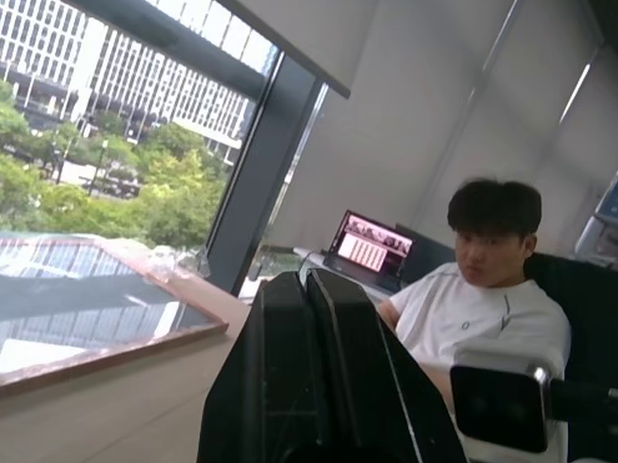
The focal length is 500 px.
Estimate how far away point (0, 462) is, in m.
0.330
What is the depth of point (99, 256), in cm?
72.9
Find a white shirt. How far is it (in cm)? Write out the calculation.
Pixel: (446, 312)
Edges: (400, 313), (563, 313)
Size in pixels = 563 − 400 = 163 px
True size ≈ 32.4 cm
Depth = focal length × true size ÷ size in pixels = 500 × 32.4 ÷ 163 = 99.4 cm
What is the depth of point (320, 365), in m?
0.068
